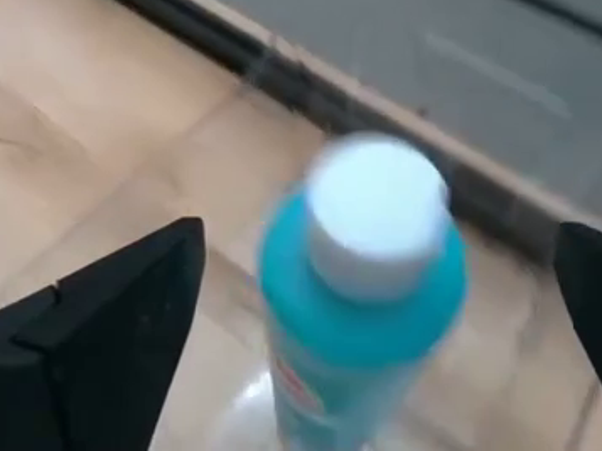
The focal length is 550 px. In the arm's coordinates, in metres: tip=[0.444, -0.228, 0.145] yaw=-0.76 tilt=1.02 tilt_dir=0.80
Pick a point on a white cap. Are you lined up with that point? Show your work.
White cap: pixel (375, 196)
Spot straight below the gripper: (383, 243)
Gap right in the image ≈ -0.001 m
Gap up in the image ≈ 0.006 m
Image right, in the arm's axes = (cos(yaw), sin(yaw)) = (cos(-0.76), sin(-0.76)) = (0.725, -0.689)
Image up, in the arm's axes = (-sin(yaw), cos(yaw)) = (0.689, 0.725)
Move = gap right × image right + gap up × image up = -0.001 × (0.725, -0.689) + 0.006 × (0.689, 0.725) = (0.003, 0.005) m
Target = tip + move = (0.444, -0.228) + (0.003, 0.005) = (0.447, -0.223) m
Distance to move = √(0.003² + 0.005²) = 0.006 m
Lined up (within 0.02 m)? 0.006 < 0.02, so yes
